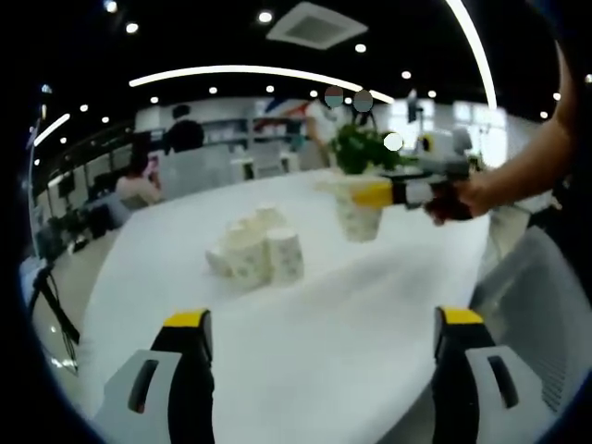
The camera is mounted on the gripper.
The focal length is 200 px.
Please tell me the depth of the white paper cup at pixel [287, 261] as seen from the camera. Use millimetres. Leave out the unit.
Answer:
295
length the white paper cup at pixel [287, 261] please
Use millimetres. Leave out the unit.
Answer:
88
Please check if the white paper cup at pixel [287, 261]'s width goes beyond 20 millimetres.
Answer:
Yes.
